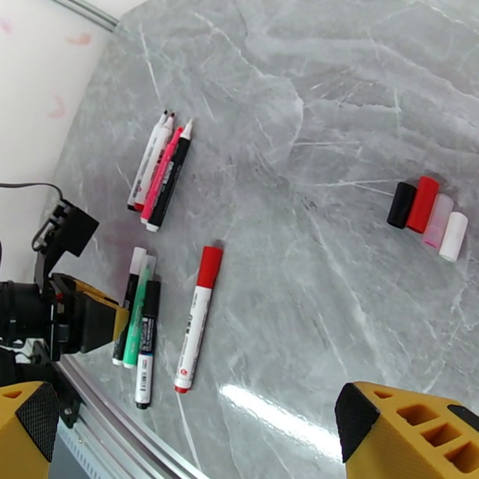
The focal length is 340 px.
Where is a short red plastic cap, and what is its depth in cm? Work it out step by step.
Pixel: (211, 255)
Endpoints: (205, 287), (213, 246)
Apparent size = √((213 - 205)² + (287 - 246)²) = 42 px
Physical size ≈ 3.8 cm
Depth = focal length × physical size / apparent size = 340 × 3.8 / 42 = 30.8 cm
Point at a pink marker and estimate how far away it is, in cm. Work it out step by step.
Pixel: (152, 195)
Endpoints: (142, 222), (178, 127)
Apparent size = √((178 - 142)² + (222 - 127)²) = 102 px
Physical size ≈ 12.2 cm
Depth = focal length × physical size / apparent size = 340 × 12.2 / 102 = 40.7 cm
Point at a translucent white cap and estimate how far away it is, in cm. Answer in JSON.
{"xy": [457, 225], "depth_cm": 16.6}
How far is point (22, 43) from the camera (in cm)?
57.8
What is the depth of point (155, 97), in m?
0.457
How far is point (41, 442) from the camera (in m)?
0.077
